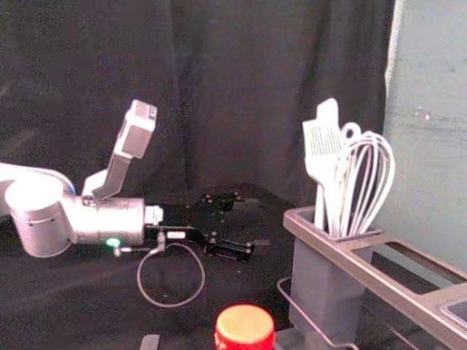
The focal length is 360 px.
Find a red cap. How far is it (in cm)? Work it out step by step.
Position in the image: (243, 333)
Edge pixels: (215, 341), (273, 341)
Size in pixels = 273 - 215 = 58 px
True size ≈ 2.8 cm
Distance = focal length * true size / size in pixels = 360 * 2.8 / 58 = 17.4 cm
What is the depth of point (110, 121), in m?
0.788
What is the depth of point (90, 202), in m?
0.400
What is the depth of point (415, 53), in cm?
77.6
